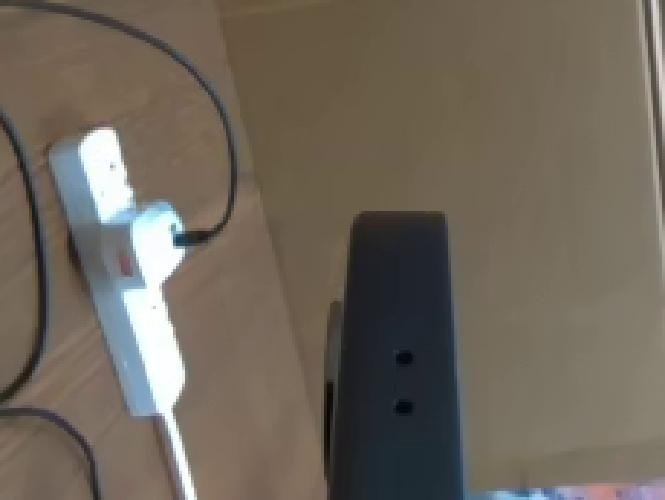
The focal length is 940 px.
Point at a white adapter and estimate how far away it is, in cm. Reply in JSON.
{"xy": [128, 252], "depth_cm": 61.9}
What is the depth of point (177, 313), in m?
0.780
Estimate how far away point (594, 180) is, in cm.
99.2
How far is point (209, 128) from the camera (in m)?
0.908
